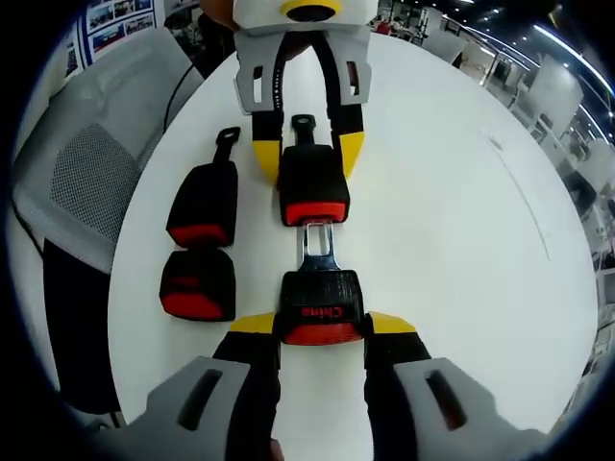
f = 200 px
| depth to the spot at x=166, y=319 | 11.7 centimeters. |
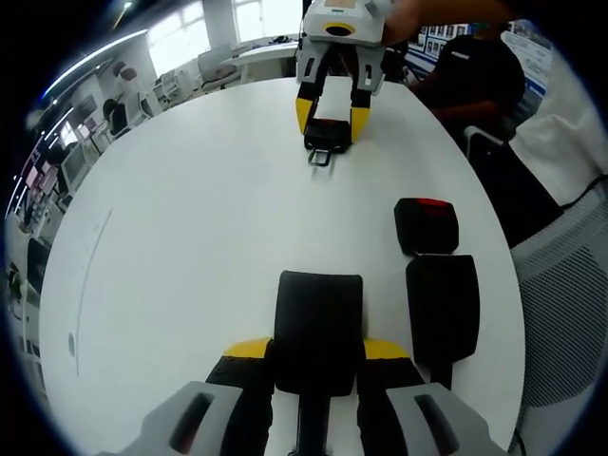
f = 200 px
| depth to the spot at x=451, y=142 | 23.1 centimeters. |
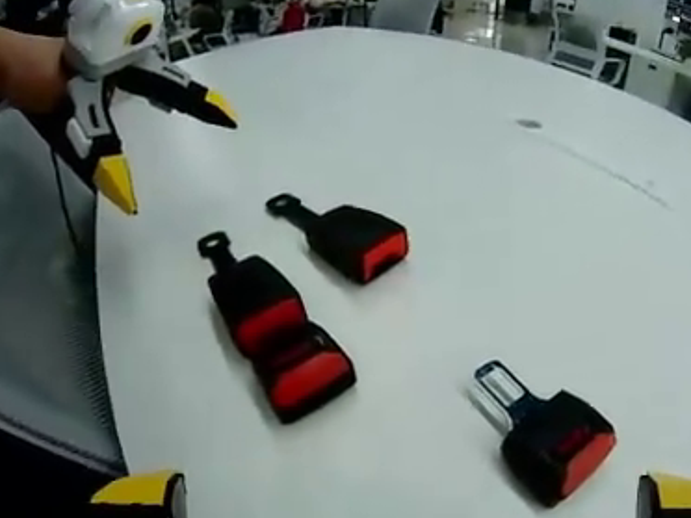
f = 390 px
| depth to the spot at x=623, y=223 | 35.6 centimeters. |
